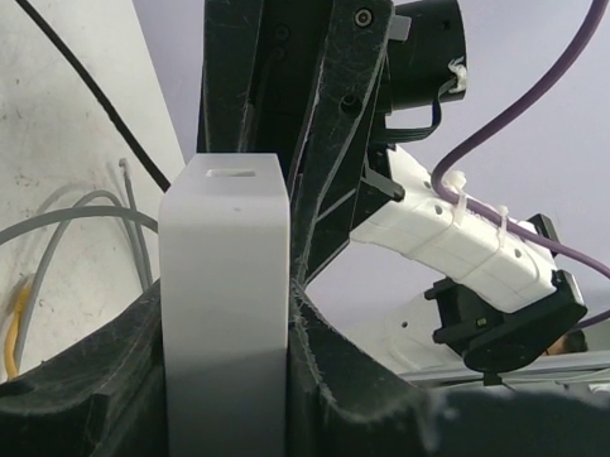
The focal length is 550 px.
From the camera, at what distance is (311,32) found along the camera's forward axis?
0.697 feet

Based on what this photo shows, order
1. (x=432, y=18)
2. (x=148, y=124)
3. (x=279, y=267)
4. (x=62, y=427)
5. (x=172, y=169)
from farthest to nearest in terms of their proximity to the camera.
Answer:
(x=172, y=169) → (x=148, y=124) → (x=432, y=18) → (x=279, y=267) → (x=62, y=427)

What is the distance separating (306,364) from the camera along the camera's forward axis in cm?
8.5

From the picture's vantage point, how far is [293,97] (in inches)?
8.68

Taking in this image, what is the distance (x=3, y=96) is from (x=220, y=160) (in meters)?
0.370

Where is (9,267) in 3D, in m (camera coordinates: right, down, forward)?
(-0.223, 0.029, 0.391)

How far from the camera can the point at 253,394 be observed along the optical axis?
3.89 inches

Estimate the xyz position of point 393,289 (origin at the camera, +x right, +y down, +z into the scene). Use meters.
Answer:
(0.146, 0.103, 0.941)

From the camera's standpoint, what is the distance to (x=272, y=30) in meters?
0.212

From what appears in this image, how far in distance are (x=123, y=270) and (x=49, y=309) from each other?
5.33 inches

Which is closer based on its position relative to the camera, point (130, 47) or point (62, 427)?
point (62, 427)

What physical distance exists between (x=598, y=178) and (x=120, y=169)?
2.283 ft

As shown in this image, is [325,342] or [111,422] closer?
[111,422]

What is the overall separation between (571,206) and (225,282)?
895 millimetres

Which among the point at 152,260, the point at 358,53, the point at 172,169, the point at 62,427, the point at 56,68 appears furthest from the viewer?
the point at 172,169

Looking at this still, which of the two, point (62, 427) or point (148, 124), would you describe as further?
point (148, 124)

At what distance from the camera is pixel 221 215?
0.295 feet

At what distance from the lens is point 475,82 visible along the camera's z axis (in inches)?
30.60

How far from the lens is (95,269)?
1.669ft

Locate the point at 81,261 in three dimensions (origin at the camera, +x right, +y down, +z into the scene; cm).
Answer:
(-20.7, 3.1, 48.8)

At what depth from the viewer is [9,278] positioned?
1.278 feet

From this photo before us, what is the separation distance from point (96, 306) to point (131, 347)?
450mm

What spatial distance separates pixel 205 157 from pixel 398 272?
81.7 centimetres
